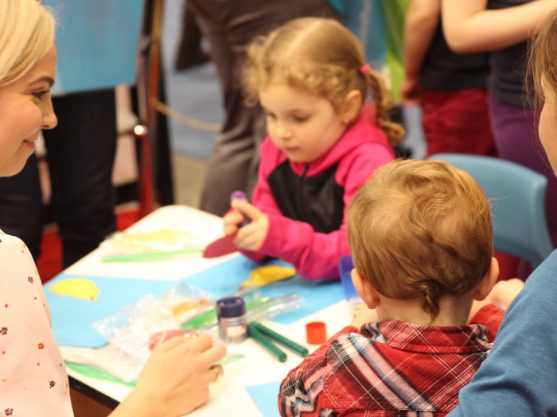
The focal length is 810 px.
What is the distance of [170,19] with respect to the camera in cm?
584

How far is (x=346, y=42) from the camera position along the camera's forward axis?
1.94m

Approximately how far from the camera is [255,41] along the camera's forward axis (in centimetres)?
239

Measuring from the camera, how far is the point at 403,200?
1069mm

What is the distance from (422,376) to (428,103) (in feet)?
5.10

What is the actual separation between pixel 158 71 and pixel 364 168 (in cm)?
221

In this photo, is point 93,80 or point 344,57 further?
point 93,80

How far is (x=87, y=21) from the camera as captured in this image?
7.96 ft

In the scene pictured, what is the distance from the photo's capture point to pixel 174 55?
5766 millimetres

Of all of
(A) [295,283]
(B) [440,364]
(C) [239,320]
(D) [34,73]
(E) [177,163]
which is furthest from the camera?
(E) [177,163]

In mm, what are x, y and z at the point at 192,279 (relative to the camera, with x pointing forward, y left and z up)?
(1757, 186, -154)

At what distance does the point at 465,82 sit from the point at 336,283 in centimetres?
95

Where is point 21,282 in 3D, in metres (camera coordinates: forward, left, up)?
(1.09, 0.34, -0.10)

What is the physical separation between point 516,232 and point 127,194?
8.39 ft

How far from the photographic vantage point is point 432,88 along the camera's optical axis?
8.00 feet

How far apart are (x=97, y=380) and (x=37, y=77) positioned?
51 cm

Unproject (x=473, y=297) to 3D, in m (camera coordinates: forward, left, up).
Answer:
(1.10, -0.26, -0.12)

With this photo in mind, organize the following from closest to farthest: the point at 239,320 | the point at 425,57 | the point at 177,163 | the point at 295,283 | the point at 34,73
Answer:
the point at 34,73 < the point at 239,320 < the point at 295,283 < the point at 425,57 < the point at 177,163

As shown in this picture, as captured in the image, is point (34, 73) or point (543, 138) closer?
point (543, 138)

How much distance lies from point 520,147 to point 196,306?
995 millimetres

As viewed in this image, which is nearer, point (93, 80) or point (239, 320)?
point (239, 320)

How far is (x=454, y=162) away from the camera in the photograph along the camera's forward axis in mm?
2009

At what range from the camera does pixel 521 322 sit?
2.98 ft
